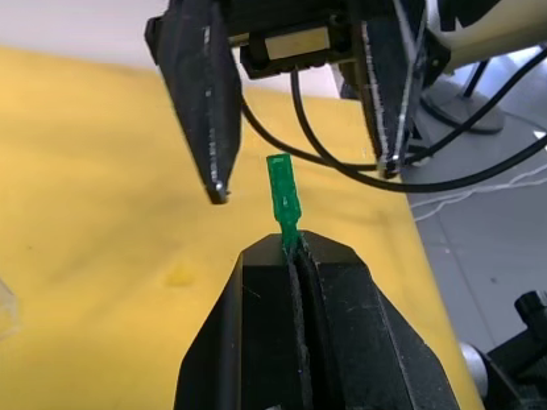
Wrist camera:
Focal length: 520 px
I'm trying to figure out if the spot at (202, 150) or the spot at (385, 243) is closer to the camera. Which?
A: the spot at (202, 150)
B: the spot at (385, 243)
A
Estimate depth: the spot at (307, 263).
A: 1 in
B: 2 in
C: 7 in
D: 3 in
D
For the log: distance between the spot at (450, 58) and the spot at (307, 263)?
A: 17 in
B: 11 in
B
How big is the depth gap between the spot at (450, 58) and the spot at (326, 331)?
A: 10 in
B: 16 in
A
